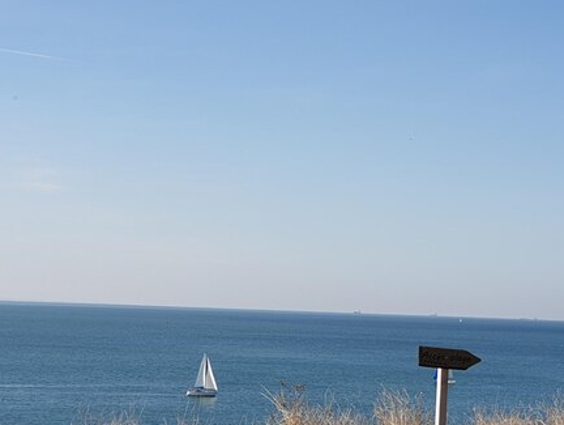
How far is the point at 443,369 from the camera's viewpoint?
44.6 feet

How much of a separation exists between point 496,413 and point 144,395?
4658 cm

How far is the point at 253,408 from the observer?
54.9 meters

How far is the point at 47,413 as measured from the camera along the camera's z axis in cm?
4976

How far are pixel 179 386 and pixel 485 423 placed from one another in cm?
5636

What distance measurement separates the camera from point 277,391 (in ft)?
209

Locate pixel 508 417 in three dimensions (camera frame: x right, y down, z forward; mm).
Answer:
(3591, 3252, 16386)

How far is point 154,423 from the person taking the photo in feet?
152

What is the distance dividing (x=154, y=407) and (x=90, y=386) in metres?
12.8

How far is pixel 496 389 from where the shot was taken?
66.9 m

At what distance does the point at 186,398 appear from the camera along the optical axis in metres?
60.3

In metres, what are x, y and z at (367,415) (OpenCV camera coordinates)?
(3.68, 8.70, 44.58)

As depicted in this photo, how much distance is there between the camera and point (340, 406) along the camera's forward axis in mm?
50084

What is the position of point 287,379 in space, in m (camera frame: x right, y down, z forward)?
(0.43, 12.20, 75.90)

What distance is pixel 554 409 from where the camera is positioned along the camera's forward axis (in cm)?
1579

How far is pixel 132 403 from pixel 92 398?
3833 millimetres

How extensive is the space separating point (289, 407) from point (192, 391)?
43.8 metres
